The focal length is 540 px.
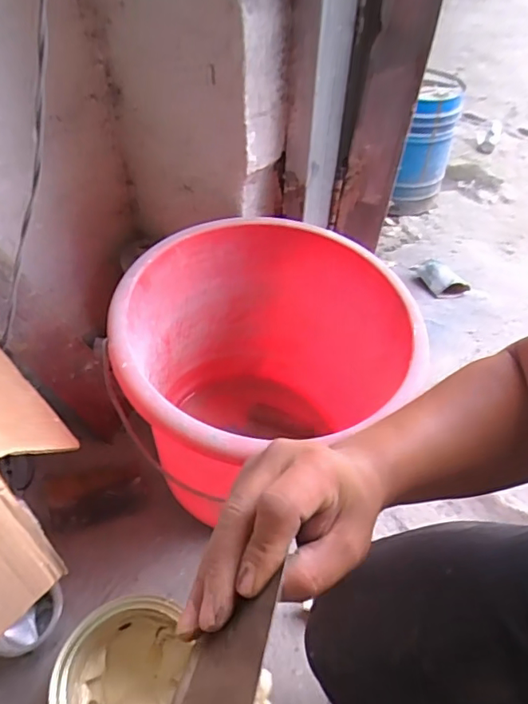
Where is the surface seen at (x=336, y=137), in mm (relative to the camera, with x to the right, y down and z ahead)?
(105, -311, 779)

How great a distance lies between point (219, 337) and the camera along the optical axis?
891 mm

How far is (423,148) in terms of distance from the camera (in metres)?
1.679

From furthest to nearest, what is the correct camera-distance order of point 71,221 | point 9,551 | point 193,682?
point 71,221
point 9,551
point 193,682

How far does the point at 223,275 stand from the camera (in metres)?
0.802

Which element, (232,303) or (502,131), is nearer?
(232,303)

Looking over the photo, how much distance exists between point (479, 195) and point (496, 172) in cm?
20.3

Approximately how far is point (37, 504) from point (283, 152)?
2.084 feet

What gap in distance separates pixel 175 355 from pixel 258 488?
593 millimetres

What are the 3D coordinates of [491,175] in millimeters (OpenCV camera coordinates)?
(894, -694, 2109)

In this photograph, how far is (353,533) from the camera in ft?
0.926

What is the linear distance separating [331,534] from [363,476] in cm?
4.1

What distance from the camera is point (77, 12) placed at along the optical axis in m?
0.678

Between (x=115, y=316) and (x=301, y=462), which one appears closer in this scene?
(x=301, y=462)

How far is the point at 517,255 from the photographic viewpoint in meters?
1.701

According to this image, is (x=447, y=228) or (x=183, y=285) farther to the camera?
(x=447, y=228)

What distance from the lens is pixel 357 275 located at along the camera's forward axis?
0.738 m

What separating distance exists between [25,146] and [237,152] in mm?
287

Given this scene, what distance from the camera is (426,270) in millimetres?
1513

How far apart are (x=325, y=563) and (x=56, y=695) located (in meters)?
0.435

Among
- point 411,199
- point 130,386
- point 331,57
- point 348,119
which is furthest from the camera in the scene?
point 411,199

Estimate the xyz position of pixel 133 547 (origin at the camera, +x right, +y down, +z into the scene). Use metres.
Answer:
(-0.193, 0.289, 0.795)

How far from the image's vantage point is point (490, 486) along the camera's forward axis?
1.314 ft
